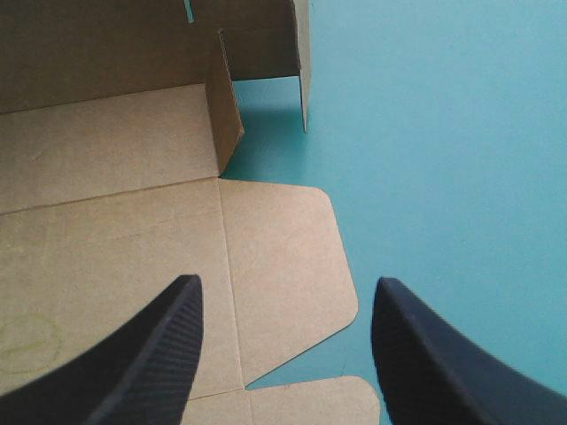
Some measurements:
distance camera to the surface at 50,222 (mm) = 388
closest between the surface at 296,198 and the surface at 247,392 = surface at 247,392
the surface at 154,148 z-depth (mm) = 414
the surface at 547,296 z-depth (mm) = 344
